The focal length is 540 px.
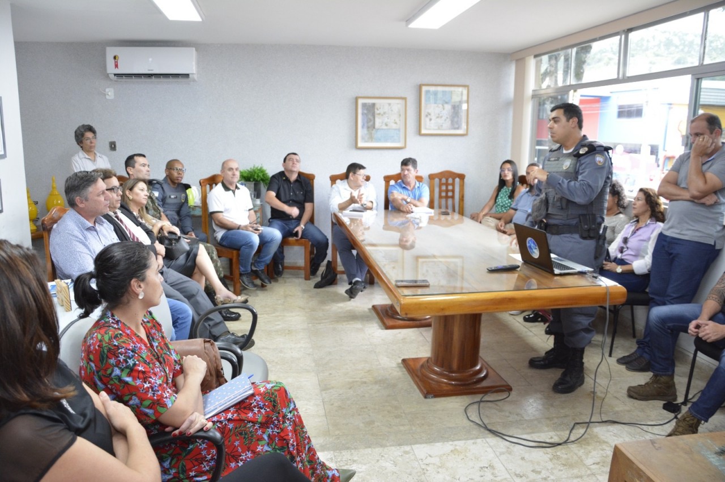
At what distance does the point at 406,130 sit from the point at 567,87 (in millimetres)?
1752

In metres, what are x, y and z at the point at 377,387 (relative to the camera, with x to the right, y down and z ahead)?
(0.08, 0.82, 3.02)

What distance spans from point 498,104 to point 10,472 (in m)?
6.23

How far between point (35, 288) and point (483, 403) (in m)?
2.31

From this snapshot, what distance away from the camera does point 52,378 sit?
112cm

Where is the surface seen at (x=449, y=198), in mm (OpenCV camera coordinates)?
(1021, -496, 6352)

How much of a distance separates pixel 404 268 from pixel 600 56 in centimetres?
353

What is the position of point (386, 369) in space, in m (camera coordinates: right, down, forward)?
(0.14, 0.78, 3.27)

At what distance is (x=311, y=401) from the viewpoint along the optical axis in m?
2.86

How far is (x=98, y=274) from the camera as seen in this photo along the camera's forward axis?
5.45ft

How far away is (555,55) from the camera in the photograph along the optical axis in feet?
18.9

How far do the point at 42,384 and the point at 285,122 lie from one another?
5.23m

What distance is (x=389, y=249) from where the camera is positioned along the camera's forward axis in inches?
127

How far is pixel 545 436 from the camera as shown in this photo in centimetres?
250

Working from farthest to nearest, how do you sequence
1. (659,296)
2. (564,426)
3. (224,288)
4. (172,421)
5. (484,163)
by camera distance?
(484,163) > (224,288) > (659,296) > (564,426) > (172,421)

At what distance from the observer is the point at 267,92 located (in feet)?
19.4

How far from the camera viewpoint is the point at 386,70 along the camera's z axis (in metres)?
6.08

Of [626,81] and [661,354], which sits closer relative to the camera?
[661,354]

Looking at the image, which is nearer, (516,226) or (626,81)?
(516,226)

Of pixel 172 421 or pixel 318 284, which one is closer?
pixel 172 421

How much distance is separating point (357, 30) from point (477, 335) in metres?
3.35

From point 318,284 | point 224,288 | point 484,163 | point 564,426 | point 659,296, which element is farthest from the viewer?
point 484,163

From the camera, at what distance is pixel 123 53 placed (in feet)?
18.1
